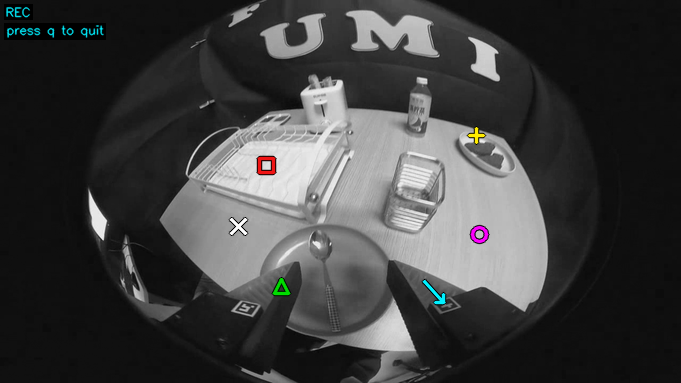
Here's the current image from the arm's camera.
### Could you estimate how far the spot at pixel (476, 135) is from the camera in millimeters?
Approx. 413 millimeters

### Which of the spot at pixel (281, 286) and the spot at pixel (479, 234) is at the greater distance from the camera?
The spot at pixel (479, 234)

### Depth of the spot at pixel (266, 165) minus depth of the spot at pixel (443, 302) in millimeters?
Approx. 349 millimeters

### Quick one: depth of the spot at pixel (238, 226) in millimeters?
Approx. 303 millimeters

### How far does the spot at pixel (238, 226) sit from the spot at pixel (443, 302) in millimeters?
Approx. 359 millimeters

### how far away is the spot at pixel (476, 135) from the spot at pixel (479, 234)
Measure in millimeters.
Approx. 405 millimeters

